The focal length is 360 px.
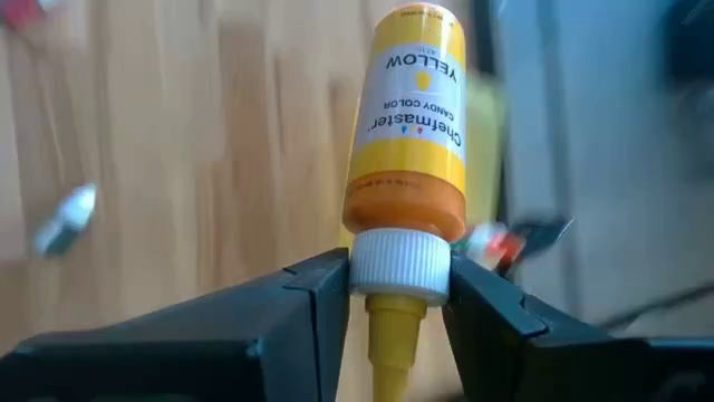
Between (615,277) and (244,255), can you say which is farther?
(615,277)

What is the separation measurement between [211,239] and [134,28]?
166mm

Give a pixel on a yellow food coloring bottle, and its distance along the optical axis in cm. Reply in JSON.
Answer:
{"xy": [412, 123], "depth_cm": 9.8}

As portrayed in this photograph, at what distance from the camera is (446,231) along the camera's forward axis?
0.313 feet

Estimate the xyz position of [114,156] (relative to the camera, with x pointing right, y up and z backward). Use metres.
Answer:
(-0.180, 0.031, -0.258)

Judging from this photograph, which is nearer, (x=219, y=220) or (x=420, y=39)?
(x=420, y=39)

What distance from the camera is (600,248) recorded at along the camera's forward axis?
1.975 m

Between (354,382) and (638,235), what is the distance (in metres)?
2.345

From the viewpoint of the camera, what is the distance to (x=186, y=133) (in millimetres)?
278

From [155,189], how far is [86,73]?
0.301ft

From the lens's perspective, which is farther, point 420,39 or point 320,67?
point 320,67

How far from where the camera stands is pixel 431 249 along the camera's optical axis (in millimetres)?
89

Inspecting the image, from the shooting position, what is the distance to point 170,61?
27.4 centimetres

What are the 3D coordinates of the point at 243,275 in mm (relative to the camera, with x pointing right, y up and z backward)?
(-98, -61, -293)

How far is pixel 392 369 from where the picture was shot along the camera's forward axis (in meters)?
0.085

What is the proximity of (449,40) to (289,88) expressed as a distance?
0.224m

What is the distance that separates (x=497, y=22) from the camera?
1.314 feet

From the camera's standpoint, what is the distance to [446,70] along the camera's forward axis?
0.357 feet
